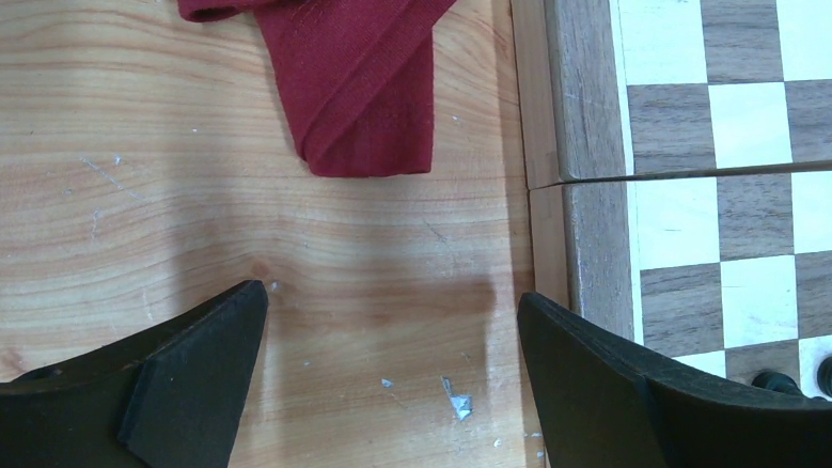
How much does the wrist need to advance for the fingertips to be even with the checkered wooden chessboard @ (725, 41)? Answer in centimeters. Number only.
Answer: 7.0
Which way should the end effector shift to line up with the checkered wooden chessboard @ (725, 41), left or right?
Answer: right
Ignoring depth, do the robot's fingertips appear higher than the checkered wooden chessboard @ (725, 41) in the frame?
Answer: no
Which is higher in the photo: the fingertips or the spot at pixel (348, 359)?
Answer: the fingertips
